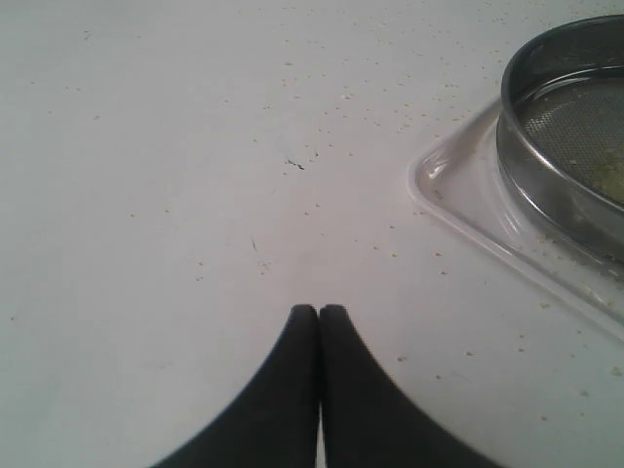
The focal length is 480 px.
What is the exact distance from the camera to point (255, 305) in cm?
24.7

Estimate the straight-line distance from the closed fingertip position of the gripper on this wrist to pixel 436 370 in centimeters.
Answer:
12.4

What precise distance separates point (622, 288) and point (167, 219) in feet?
0.824

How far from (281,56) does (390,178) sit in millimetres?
168

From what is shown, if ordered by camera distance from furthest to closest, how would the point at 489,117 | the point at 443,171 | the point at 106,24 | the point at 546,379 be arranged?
the point at 106,24
the point at 489,117
the point at 443,171
the point at 546,379

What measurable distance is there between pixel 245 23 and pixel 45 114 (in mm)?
191

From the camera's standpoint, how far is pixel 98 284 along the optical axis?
258mm

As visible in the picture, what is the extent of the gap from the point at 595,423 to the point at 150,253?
0.230 metres

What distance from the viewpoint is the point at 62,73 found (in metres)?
0.400

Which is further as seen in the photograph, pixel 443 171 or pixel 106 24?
pixel 106 24

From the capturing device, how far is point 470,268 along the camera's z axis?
10.21 inches

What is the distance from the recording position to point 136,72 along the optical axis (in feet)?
1.307

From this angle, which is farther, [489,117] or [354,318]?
[489,117]

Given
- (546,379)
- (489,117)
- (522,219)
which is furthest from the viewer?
(489,117)

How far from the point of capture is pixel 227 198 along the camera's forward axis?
0.298 m

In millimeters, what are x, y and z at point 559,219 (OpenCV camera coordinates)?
(140, 4, 273)

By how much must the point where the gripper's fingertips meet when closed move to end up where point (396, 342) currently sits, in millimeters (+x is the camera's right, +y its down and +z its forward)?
(40, 31, 112)

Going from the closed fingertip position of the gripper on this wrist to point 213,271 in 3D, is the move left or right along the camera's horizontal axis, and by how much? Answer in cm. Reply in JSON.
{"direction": "left", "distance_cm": 5.5}

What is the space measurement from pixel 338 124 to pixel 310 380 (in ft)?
0.908

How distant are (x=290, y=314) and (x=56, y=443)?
0.114 m

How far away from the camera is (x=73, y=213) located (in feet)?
0.962

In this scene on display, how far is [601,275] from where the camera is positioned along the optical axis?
25.4 centimetres

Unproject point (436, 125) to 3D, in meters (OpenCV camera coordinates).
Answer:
(0.089, -0.061, 0.339)

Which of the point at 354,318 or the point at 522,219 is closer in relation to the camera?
the point at 354,318

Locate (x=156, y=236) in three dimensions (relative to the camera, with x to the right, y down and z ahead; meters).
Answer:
(-0.089, 0.014, 0.279)

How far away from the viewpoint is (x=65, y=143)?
338 millimetres

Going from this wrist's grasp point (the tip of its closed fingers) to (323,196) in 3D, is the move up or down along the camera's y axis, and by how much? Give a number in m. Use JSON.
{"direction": "up", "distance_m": 0.042}
